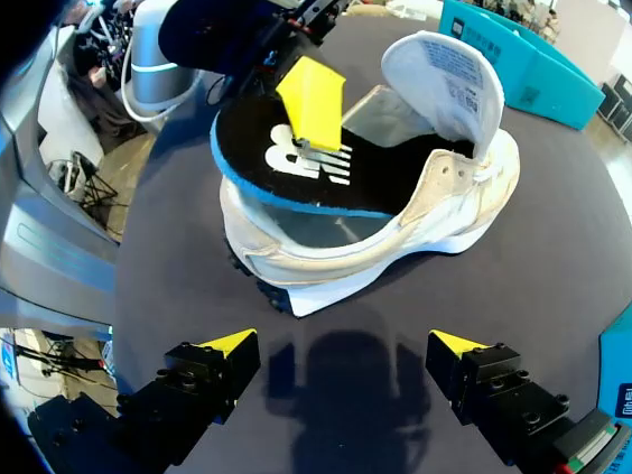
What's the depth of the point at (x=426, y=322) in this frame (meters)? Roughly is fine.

0.17 m.

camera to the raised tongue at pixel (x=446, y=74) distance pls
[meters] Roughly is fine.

0.08 m.

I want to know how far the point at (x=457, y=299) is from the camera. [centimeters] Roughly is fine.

17 cm.

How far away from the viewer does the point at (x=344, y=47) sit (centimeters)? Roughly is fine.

39 cm.

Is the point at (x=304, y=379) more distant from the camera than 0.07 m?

Yes.

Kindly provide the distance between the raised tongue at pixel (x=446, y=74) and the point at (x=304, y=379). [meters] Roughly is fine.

0.23 m.

